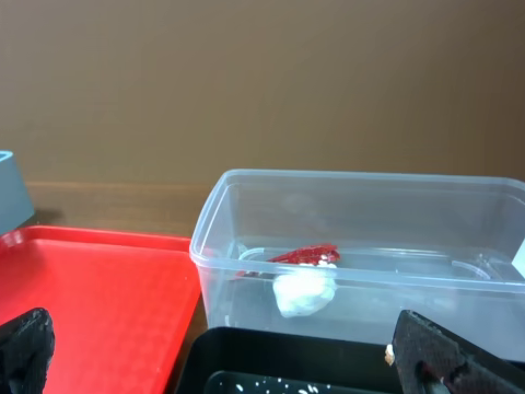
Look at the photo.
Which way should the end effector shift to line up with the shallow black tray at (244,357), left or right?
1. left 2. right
2
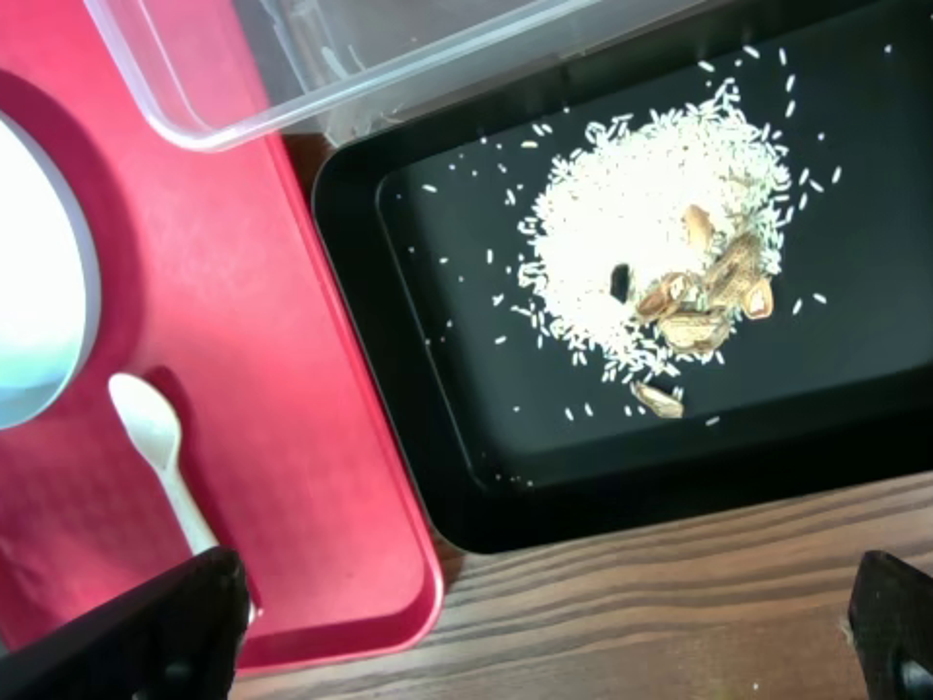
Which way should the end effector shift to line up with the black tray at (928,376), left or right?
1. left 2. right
2
